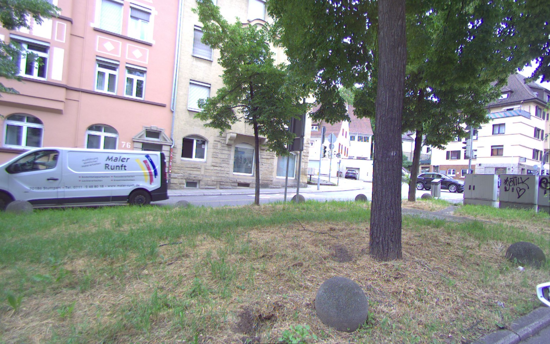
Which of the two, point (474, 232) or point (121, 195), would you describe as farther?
point (121, 195)

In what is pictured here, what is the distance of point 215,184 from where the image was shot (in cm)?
1814

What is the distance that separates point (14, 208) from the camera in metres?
6.35

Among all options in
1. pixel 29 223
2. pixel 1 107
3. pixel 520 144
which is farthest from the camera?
pixel 520 144

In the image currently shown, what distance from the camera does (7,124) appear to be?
13.6 m

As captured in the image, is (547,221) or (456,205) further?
(456,205)

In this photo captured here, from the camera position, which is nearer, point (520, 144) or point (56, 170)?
point (56, 170)

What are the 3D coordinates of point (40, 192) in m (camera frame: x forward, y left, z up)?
(8.02, 6.73, -0.51)

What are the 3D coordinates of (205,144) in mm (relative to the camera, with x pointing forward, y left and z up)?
(18084, 4572, 1816)

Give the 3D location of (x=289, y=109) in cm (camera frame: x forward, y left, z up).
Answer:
(759, -33, 166)

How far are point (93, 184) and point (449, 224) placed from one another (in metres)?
9.79

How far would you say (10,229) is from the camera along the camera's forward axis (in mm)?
4672

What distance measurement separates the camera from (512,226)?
6.79 metres

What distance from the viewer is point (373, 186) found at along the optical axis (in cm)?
405

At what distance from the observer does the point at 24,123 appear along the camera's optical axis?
44.9 feet

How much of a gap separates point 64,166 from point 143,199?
7.84 ft

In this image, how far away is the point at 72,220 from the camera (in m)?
5.62

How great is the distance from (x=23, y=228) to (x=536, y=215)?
12.7m

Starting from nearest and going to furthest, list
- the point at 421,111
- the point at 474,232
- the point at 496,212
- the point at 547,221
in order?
the point at 474,232, the point at 547,221, the point at 496,212, the point at 421,111

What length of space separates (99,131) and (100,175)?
7.94m

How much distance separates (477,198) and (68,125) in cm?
1973

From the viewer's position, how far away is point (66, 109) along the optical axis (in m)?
14.3

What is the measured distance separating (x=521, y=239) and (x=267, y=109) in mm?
5987
